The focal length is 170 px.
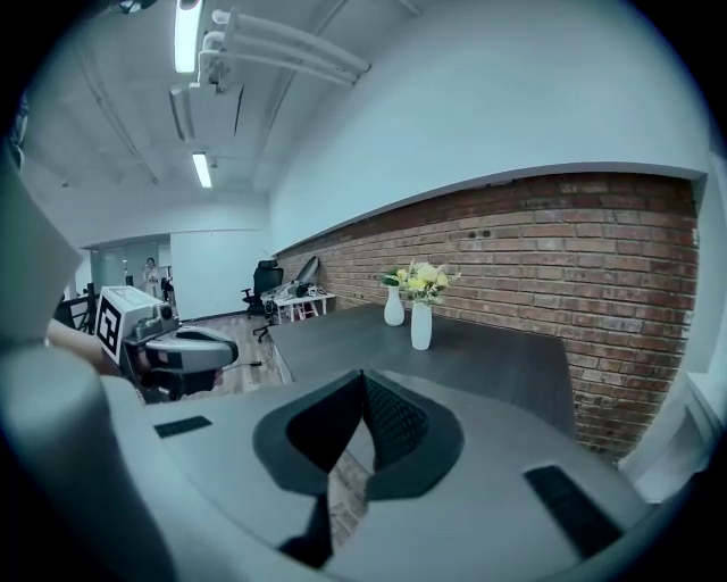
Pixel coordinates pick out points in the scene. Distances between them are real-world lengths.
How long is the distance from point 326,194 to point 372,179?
65.7 cm

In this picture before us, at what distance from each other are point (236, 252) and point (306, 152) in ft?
9.524

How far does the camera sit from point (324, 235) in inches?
76.15

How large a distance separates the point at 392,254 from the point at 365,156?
29.58 inches

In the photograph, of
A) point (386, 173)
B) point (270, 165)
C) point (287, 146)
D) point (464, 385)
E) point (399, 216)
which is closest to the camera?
point (464, 385)

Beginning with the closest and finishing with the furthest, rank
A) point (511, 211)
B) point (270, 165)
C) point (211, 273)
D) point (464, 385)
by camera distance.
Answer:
point (464, 385)
point (511, 211)
point (270, 165)
point (211, 273)

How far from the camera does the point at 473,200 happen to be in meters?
0.717

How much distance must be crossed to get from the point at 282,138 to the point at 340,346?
305.7 cm

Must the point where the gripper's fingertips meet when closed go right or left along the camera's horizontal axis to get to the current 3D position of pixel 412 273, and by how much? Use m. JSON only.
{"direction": "right", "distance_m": 0.181}

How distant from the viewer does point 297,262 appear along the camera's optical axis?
2.782 meters

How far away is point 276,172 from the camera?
2.923m

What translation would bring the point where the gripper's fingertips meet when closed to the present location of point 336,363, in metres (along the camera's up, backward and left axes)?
(-0.212, -0.449, 0.087)

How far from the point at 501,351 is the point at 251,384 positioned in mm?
1938

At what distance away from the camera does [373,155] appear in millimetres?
1010

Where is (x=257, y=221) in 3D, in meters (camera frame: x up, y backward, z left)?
(1.598, -3.657, 2.615)

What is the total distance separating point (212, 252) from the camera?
10.188ft

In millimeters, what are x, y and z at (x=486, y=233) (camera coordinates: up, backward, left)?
(251, -697, -585)

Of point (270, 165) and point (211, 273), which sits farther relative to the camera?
point (211, 273)

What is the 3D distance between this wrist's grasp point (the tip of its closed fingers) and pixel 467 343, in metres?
0.668

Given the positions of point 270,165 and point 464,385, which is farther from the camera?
point 270,165

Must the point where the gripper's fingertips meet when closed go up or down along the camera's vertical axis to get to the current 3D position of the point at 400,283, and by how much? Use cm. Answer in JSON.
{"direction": "up", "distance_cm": 6.4}

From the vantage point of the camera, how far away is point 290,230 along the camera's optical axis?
2500 mm

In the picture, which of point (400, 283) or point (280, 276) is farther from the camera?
point (280, 276)

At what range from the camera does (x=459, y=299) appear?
847 mm

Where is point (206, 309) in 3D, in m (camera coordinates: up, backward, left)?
(-0.536, -3.072, 3.600)

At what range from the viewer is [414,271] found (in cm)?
58.9

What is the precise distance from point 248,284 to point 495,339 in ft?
14.868
